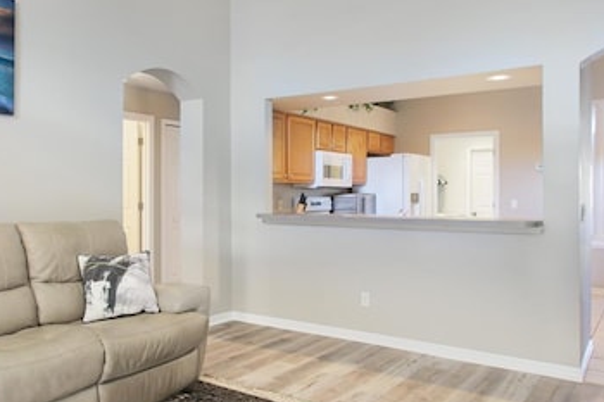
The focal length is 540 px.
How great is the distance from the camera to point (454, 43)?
3.92 meters

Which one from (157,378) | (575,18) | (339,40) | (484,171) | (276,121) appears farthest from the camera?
(484,171)

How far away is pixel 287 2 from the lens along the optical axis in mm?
4747

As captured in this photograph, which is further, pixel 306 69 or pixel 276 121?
pixel 276 121

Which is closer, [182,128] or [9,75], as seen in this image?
[9,75]

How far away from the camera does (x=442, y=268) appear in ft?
13.3

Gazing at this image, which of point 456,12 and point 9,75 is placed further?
point 456,12

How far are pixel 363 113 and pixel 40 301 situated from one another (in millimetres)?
5211

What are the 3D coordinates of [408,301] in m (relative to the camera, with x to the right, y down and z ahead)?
(0.81, 0.77, 4.20)

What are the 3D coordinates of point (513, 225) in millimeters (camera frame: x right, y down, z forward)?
(1426, 164, 3713)

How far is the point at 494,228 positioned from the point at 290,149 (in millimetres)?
2667

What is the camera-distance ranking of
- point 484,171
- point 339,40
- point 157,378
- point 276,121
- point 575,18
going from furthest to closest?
point 484,171 > point 276,121 > point 339,40 > point 575,18 > point 157,378

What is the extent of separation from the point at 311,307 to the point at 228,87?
2172 millimetres

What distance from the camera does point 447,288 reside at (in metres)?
4.02

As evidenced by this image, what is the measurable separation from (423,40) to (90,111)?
2477 mm

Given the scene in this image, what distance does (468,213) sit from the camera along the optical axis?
8.65 meters

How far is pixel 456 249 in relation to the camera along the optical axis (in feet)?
13.1

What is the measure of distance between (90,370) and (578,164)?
3126 mm

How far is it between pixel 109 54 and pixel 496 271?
3172 mm

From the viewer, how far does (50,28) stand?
11.5ft

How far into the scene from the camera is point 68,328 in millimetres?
2812

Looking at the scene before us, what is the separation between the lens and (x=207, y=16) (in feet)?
15.8

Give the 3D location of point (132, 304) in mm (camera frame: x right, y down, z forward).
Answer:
(-992, 604, 3118)
